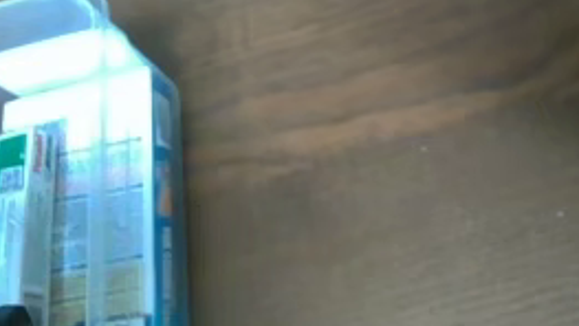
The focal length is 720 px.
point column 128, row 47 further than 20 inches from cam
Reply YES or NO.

NO

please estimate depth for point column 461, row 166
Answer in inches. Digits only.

14.8

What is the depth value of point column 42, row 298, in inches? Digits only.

15.6

